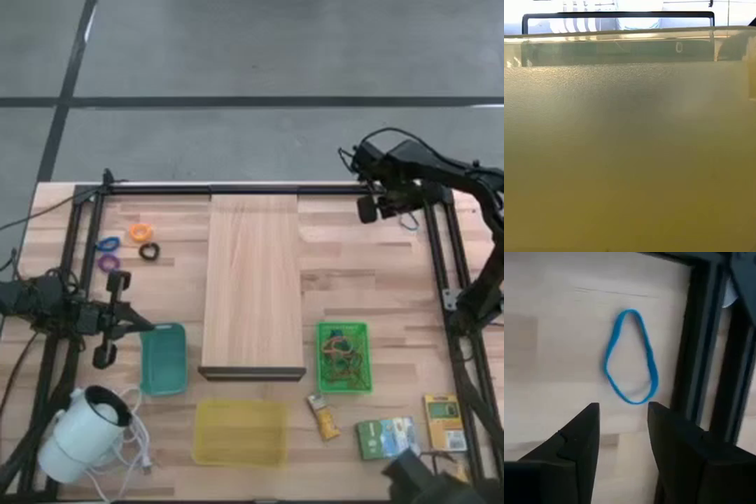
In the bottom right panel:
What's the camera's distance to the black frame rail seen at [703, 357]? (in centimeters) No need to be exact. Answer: 20
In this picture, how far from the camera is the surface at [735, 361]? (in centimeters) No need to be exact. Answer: 22
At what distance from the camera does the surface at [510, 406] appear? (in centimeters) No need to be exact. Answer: 15
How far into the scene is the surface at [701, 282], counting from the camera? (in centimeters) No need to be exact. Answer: 19
